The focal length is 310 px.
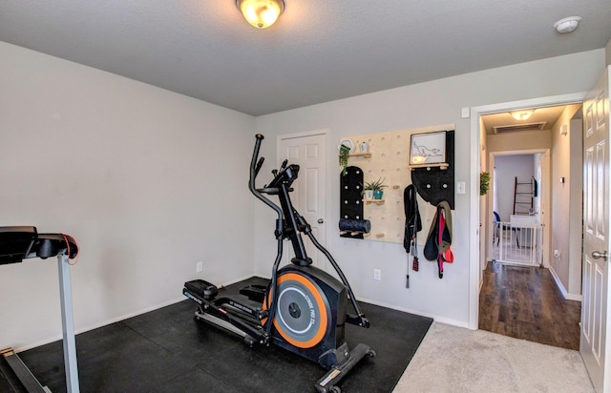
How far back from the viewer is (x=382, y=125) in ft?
11.3

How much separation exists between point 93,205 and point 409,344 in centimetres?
309

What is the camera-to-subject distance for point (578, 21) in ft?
6.57

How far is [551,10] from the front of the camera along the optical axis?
189 centimetres

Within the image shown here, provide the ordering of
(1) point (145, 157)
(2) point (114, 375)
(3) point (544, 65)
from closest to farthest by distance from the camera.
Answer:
(2) point (114, 375)
(3) point (544, 65)
(1) point (145, 157)

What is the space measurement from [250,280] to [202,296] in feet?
4.59

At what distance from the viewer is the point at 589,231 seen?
7.25ft

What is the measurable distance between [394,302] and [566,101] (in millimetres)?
2438

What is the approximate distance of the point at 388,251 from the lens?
11.2 feet

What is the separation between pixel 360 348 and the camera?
7.72 feet

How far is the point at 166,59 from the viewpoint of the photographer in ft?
8.61

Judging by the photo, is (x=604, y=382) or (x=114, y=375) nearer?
(x=604, y=382)

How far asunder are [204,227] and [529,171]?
30.7 feet

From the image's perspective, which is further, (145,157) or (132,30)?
(145,157)

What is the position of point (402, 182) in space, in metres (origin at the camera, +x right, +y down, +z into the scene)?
(1.04, -0.15, 3.29)

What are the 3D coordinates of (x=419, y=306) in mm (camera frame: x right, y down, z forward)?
(1199, 1159, 3213)

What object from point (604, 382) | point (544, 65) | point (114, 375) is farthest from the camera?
point (544, 65)

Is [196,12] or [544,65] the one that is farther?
[544,65]

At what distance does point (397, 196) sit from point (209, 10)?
2.43m

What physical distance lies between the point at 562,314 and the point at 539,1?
3.16 metres

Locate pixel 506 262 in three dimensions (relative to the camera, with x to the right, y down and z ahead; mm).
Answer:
(3750, 1238, 5703)

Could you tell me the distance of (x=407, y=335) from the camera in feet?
9.02

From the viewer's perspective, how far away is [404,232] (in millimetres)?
3262
